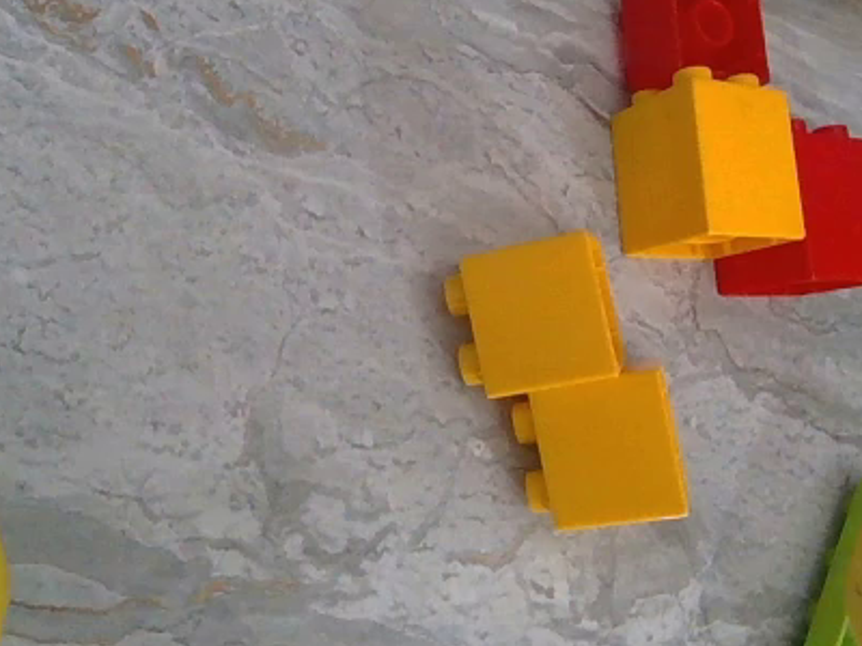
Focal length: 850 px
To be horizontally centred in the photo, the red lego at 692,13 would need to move left.
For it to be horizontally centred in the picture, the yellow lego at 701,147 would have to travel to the left.
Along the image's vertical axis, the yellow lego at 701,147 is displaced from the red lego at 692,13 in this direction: down.
